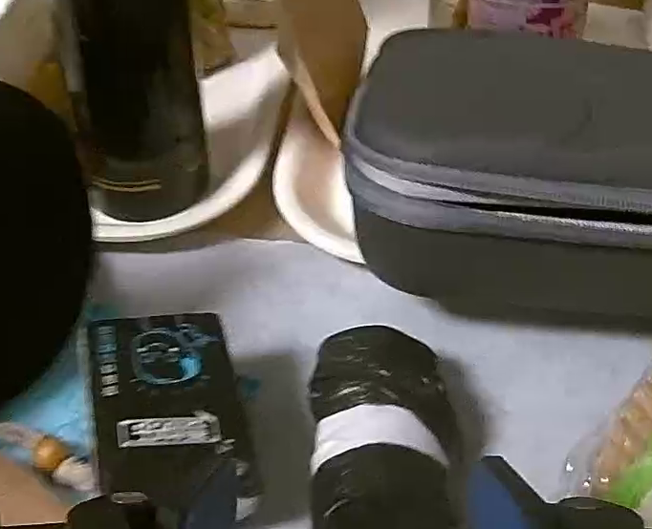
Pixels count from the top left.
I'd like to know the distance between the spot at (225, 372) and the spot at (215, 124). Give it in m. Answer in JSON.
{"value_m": 0.196}
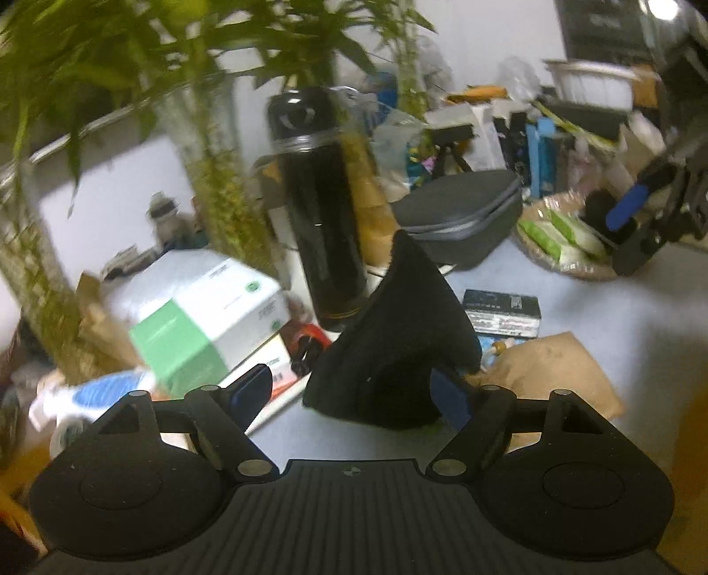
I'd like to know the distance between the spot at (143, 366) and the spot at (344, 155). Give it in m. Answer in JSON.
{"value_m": 0.280}
